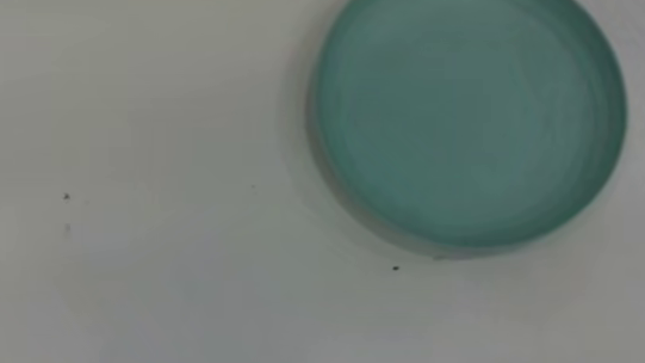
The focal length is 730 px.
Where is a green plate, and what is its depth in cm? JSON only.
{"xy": [470, 111], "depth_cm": 48.3}
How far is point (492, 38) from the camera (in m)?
0.497
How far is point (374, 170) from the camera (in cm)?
47.1
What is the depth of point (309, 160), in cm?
47.5
